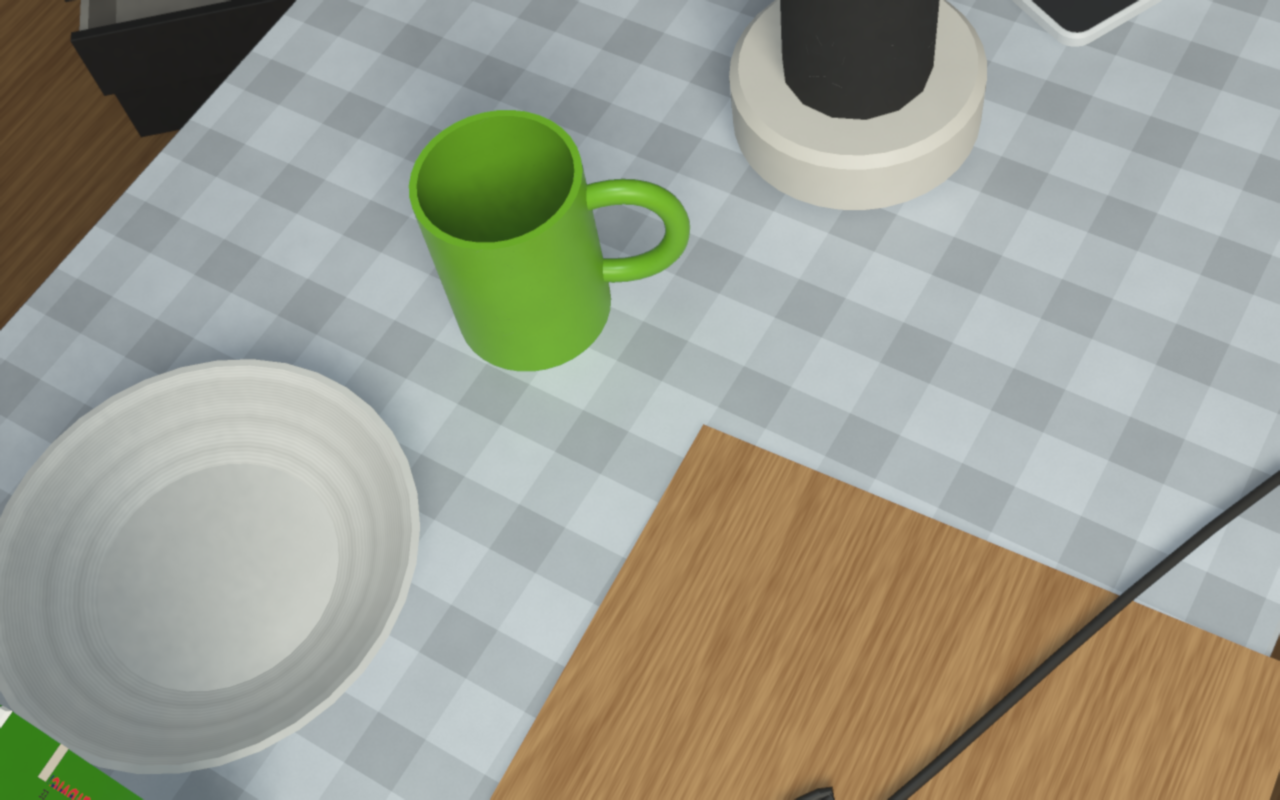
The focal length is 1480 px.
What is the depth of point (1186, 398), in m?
0.566
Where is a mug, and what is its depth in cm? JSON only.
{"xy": [544, 269], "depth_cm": 54.9}
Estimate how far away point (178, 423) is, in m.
0.594
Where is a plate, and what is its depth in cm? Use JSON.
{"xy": [203, 565], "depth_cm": 57.2}
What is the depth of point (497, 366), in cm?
60.7
